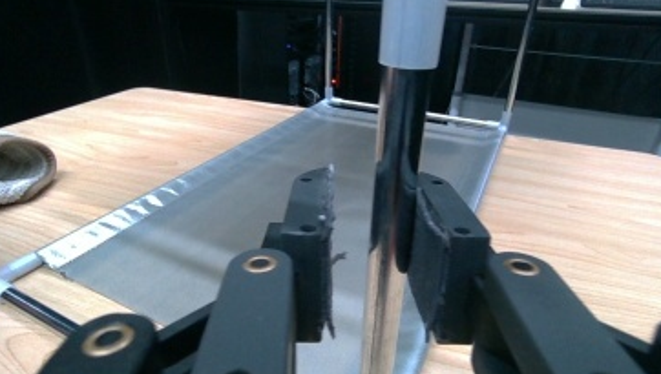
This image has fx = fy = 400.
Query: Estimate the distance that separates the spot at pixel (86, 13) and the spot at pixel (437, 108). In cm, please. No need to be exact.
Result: Estimated: 142 centimeters.
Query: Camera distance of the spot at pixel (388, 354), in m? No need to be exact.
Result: I'd say 0.09 meters.
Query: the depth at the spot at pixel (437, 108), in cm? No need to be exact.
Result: It's roughly 186 centimeters from the lens.
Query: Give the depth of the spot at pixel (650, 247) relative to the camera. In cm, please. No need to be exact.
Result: 30 centimeters from the camera.
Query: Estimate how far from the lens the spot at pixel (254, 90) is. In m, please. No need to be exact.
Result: It's roughly 1.58 meters from the lens.
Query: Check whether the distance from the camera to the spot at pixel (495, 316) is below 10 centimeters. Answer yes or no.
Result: Yes.
